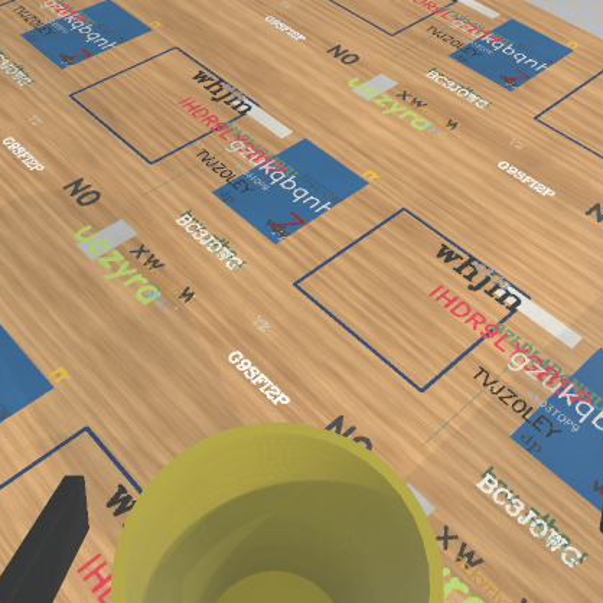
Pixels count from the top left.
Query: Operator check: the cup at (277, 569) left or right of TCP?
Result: left
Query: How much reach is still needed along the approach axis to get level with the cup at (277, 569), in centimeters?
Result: around 8.2 cm
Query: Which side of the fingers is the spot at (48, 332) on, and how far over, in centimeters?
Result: 10.6 cm to the left
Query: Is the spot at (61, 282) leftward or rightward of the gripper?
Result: left
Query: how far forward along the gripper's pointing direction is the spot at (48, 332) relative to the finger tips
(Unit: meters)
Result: around 0.160 m
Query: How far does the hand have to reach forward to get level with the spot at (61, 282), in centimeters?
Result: around 18.1 cm
